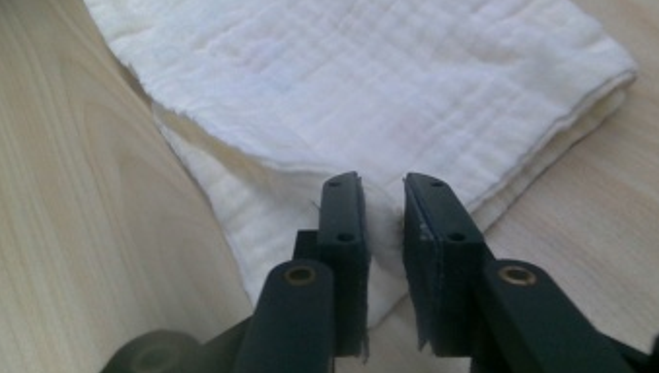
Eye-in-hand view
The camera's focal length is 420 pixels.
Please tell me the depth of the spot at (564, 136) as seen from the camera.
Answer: 12.5 centimetres
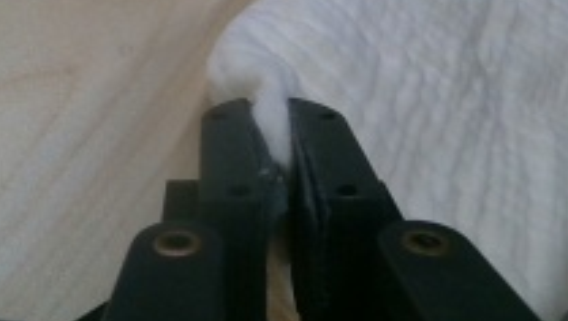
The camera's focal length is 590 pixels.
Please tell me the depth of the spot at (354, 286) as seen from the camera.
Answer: 7.8 centimetres
